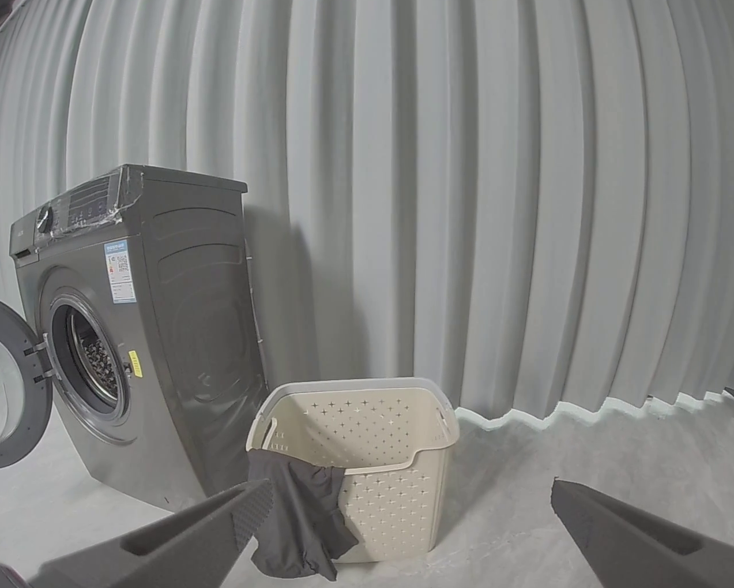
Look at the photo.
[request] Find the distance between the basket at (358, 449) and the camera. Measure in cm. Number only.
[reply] 70.8
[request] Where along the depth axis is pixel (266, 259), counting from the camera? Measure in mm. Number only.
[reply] 984
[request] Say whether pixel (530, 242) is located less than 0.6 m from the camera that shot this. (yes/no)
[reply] no
